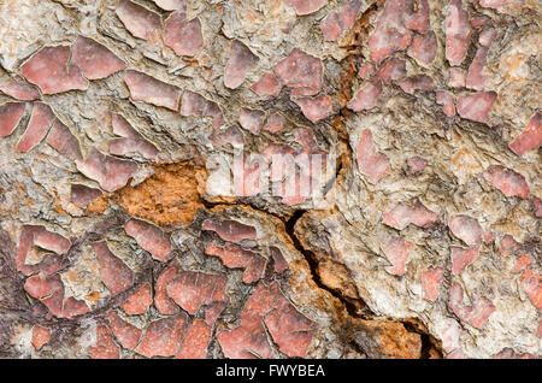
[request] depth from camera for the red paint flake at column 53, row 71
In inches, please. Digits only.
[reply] 12.5
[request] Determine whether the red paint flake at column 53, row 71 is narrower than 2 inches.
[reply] Yes.
